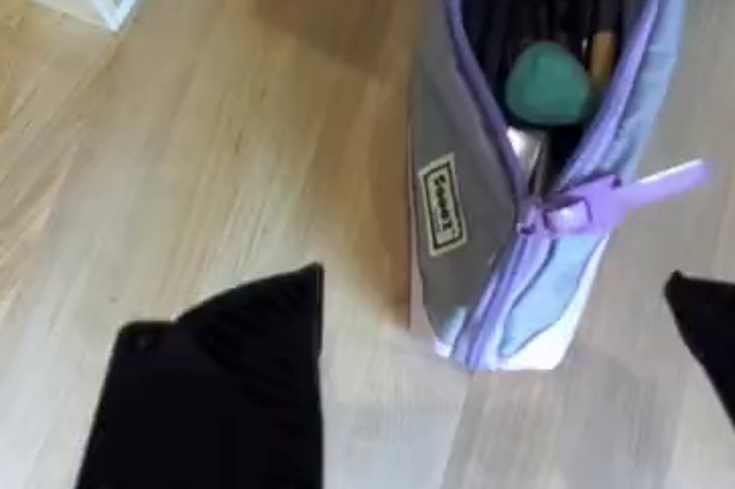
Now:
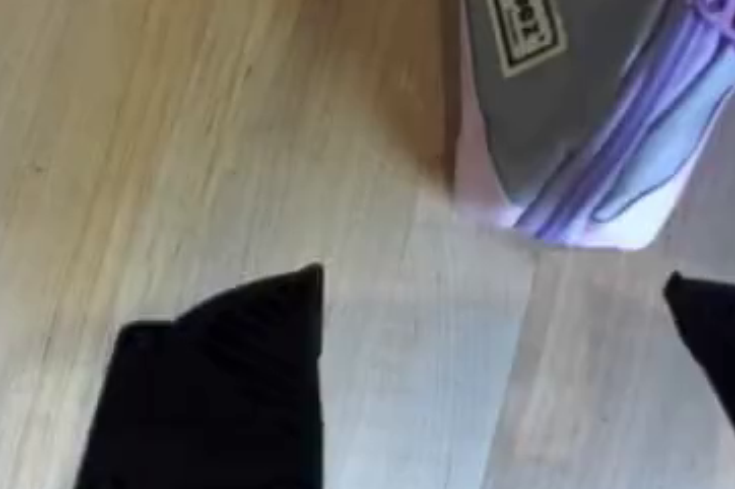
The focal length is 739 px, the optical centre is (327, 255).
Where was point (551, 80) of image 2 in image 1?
[459, 251]
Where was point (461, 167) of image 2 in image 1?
[413, 310]
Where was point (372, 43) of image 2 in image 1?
[354, 211]
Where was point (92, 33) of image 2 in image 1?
[156, 203]
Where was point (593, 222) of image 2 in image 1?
[501, 355]
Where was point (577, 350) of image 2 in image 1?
[500, 446]
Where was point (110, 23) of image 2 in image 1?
[169, 196]
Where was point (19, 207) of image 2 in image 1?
[99, 326]
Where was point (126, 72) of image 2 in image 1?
[179, 230]
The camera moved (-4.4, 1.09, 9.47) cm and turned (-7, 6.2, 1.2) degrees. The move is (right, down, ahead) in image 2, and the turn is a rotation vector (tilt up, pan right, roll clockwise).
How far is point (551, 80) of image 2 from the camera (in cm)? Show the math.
Same point in image 1: (459, 251)
Lens distortion: small
Corrected for the turn = (459, 251) rotated by (7, -6.2, -1.2) degrees = (377, 159)
Parallax in x = 377 - 551 = -174 px
Pixels from centre = 377 - 327 = 50 px
Depth = (focal length * move right - pixels from centre * move ahead) / parallax = (739 * (-4.4) - 50 * 9.47) / (-174) = (-3251.6 - 473.5) / (-174) = -3725.1 / (-174) = 21.4 cm
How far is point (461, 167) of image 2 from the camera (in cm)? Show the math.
Same point in image 1: (413, 310)
Lens distortion: small
Corrected for the turn = (413, 310) rotated by (7, -6.2, -1.2) degrees = (333, 218)
Parallax in x = 333 - 461 = -128 px
Pixels from centre = 333 - 327 = 6 px
Depth = (focal length * move right - pixels from centre * move ahead) / parallax = (739 * (-4.4) - 6 * 9.47) / (-128) = (-3251.6 - 56.82) / (-128) = -3308.42 / (-128) = 25.8 cm
